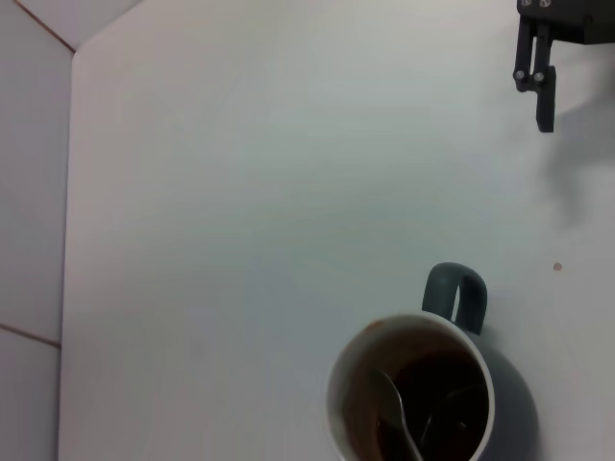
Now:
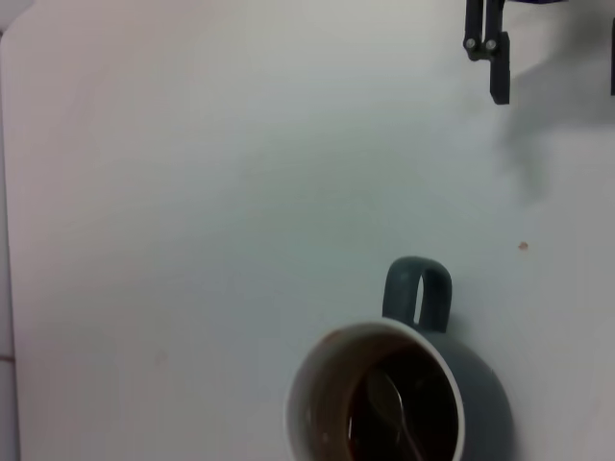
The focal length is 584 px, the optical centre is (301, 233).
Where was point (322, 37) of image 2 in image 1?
[378, 68]
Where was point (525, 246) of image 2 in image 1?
[559, 267]
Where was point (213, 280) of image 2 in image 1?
[258, 282]
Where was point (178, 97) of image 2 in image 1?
[238, 114]
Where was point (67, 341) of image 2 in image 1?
[115, 330]
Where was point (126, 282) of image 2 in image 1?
[175, 279]
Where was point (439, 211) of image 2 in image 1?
[479, 230]
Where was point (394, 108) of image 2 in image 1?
[442, 134]
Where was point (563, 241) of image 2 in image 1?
[597, 264]
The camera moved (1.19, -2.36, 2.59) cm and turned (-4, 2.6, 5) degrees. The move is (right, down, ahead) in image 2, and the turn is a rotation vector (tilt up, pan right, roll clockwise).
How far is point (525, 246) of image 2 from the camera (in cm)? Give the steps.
In image 1: (559, 267)
Lens distortion: small
With the camera's turn undone = (559, 267) rotated by (4, -2.6, -5) degrees = (528, 205)
Parallax in y = 205 - 246 = -41 px
Pixels from centre = 205 - 233 = -28 px
Depth = (focal length * move down - pixels from centre * move ahead) / parallax = (584 * (-2.36) - (-28) * 2.59) / (-41) = (-1378.24 - (-72.52)) / (-41) = -1305.72 / (-41) = 31.8 cm
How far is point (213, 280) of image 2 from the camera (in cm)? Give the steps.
In image 1: (258, 282)
Lens distortion: small
With the camera's turn undone = (258, 282) rotated by (4, -2.6, -5) degrees = (234, 246)
Parallax in y = 246 - 280 = -34 px
Pixels from centre = 246 - 233 = 13 px
Depth = (focal length * move down - pixels from centre * move ahead) / parallax = (584 * (-2.36) - 13 * 2.59) / (-34) = (-1378.24 - 33.67) / (-34) = -1411.91 / (-34) = 41.5 cm
